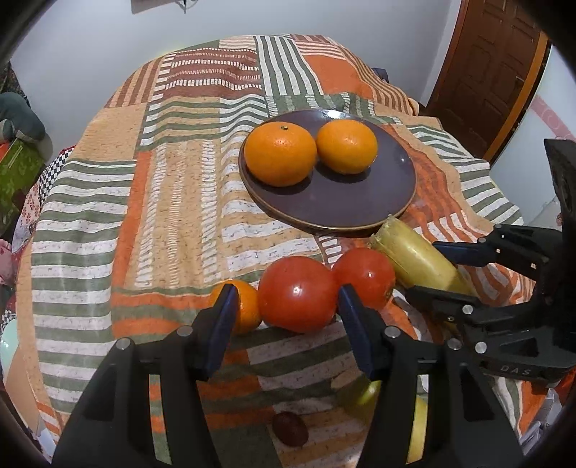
I'm curious how wide the large orange at (x=279, y=150) is. Give it in inches. 2.6
What's the camera depth reading for the dark purple plate? Give it in inches. 7.9
Say the depth of the striped patchwork bedspread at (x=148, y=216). Give it in inches. 7.5
